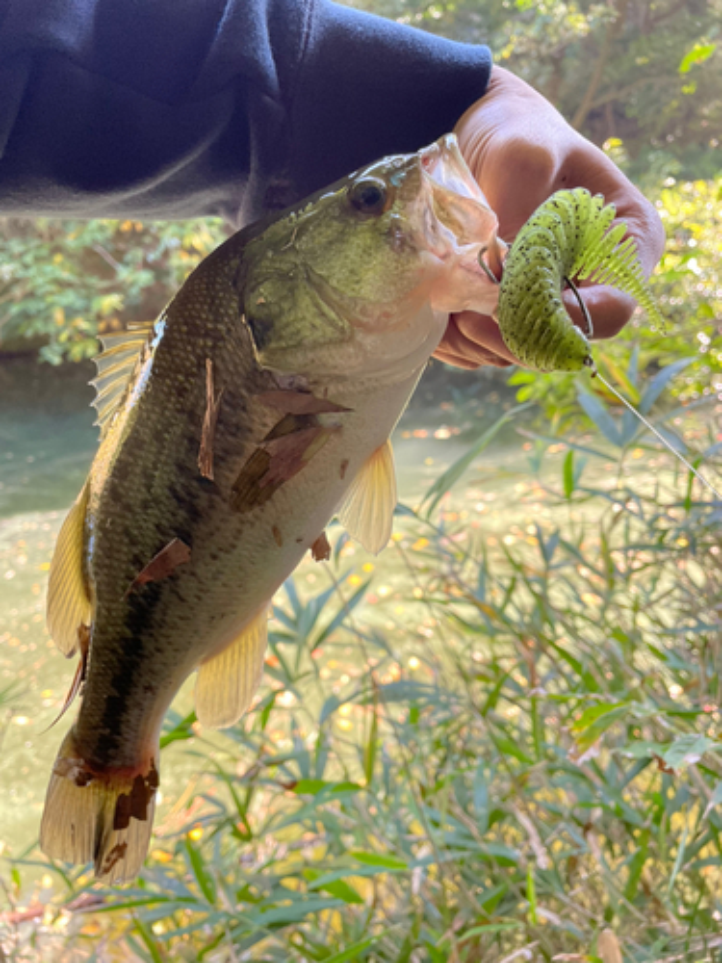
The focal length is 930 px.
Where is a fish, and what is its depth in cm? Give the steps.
Location: (243, 465)
Edges: (41, 846), (451, 135)
Size in pixels = √((451 − 41)² + (846 − 135)²) = 821 px
True size ≈ 32.9 cm
Depth = focal length × true size ÷ size in pixels = 930 × 32.9 ÷ 821 = 37.3 cm
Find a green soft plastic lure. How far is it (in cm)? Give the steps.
Location: (555, 264)
Edges: (526, 364), (599, 195)
Size in pixels = √((599 − 526)² + (364 − 195)²) = 184 px
True size ≈ 5.8 cm
Depth = focal length × true size ÷ size in pixels = 930 × 5.8 ÷ 184 = 29.3 cm
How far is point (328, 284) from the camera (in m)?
0.368
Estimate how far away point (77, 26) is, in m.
0.375
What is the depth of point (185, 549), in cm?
37.5
